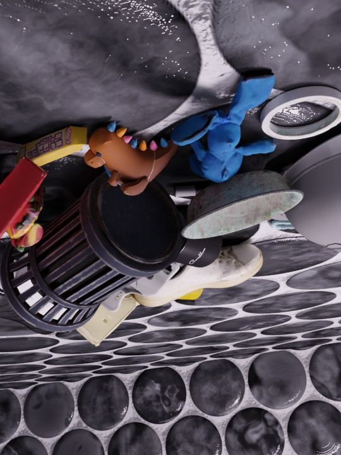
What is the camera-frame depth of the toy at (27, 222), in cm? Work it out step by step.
Edges: (44, 189), (8, 236)
Actual span parallel to the image plane: about 7.5 cm
Apparent span = sqrt((44 - 8)^2 + (236 - 189)^2) = 59 px
Focal length: about 580 px
Depth = focal length * actual span / apparent span = 580 * 7.5 / 59 = 73.7 cm
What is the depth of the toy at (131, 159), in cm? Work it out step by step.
Edges: (92, 133), (158, 174)
Actual span parallel to the image plane: about 8.7 cm
Apparent span = sqrt((158 - 92)^2 + (174 - 133)^2) = 78 px
Depth = focal length * actual span / apparent span = 580 * 8.7 / 78 = 64.7 cm
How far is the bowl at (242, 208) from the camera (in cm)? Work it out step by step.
Edges: (183, 236), (298, 190)
Actual span parallel to the image plane: about 15.3 cm
Apparent span = sqrt((298 - 183)^2 + (236 - 190)^2) = 124 px
Depth = focal length * actual span / apparent span = 580 * 15.3 / 124 = 71.6 cm
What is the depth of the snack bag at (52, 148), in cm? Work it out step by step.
Edges: (18, 161), (87, 133)
Actual span parallel to the image plane: about 8.2 cm
Apparent span = sqrt((87 - 18)^2 + (161 - 133)^2) = 74 px
Depth = focal length * actual span / apparent span = 580 * 8.2 / 74 = 64.3 cm
